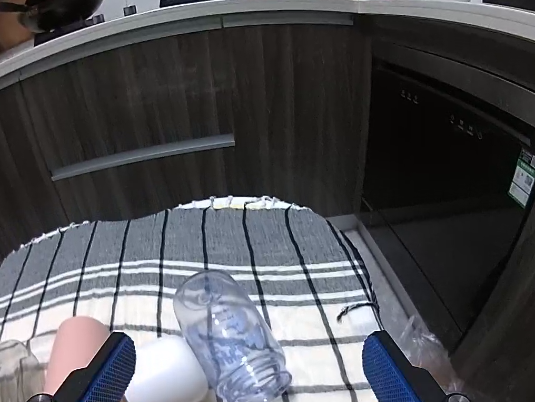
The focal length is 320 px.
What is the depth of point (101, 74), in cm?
71.3
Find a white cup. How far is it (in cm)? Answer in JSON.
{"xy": [169, 379], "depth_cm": 22.8}
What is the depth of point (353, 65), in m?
0.780
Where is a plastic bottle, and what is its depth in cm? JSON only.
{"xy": [239, 355], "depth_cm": 23.8}
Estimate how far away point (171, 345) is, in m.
0.245
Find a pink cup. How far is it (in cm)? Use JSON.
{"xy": [81, 336], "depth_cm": 25.8}
